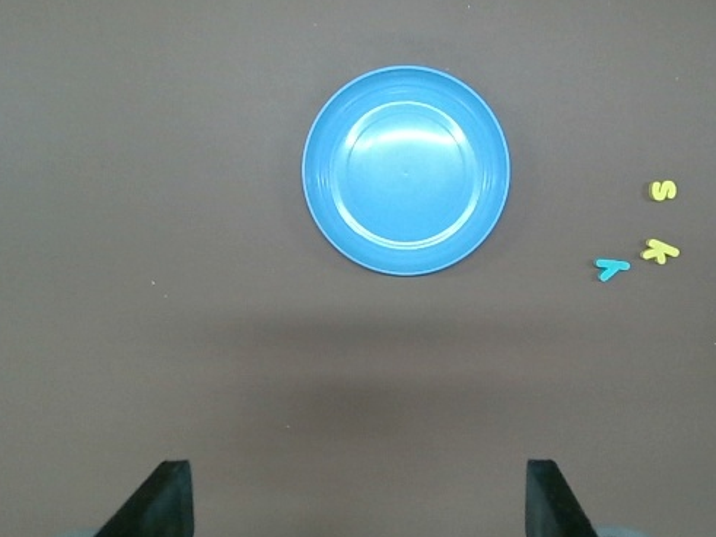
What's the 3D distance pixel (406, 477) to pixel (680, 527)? About 305 mm, straight-line.
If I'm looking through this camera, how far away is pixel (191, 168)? Approximately 570 mm.
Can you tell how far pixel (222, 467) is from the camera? Roughly 609 mm.
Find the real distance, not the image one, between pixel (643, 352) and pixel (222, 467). The distance is about 459 mm.
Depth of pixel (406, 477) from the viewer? Its depth is about 600 mm.
